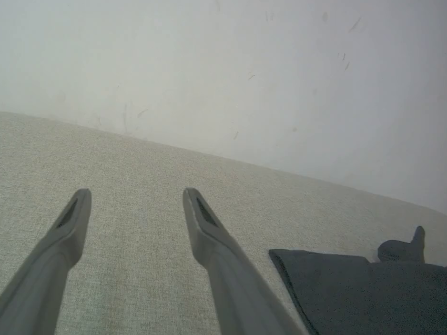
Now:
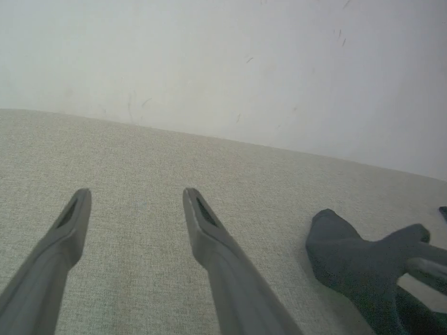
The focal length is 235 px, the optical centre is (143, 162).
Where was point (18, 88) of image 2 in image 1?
[7, 89]
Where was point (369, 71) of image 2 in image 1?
[369, 96]
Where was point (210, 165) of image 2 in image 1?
[207, 187]
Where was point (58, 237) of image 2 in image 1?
on the gripper
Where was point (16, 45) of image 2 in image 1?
[8, 44]
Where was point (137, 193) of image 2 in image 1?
[126, 219]
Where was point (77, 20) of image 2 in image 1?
[74, 23]
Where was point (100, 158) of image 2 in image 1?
[88, 175]
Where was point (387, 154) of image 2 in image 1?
[381, 179]
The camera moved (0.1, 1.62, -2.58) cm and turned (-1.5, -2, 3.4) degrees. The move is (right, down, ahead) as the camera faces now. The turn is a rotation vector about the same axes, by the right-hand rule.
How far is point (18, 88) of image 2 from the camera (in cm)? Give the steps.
Same point in image 1: (7, 89)
Lens distortion: small
Without the rotation = (7, 89) rotated by (1.5, 2, -3.4) degrees = (13, 92)
Shift in x = 13 − 18 = -5 px, too small to triangulate
Depth ≈ 54.4 cm
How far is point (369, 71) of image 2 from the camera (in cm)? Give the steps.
Same point in image 1: (369, 96)
Lens distortion: too large to triangulate
Depth ≈ 48.8 cm
